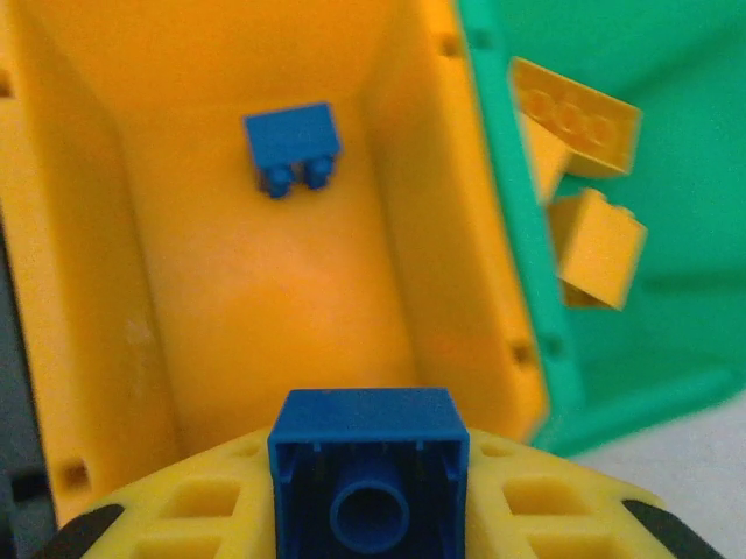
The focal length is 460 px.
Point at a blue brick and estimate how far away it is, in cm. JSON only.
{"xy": [368, 465], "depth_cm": 7.7}
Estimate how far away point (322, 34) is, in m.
0.148
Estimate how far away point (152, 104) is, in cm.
17.0
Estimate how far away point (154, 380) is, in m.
0.154
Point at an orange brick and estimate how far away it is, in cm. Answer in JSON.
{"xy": [597, 235], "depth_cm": 18.4}
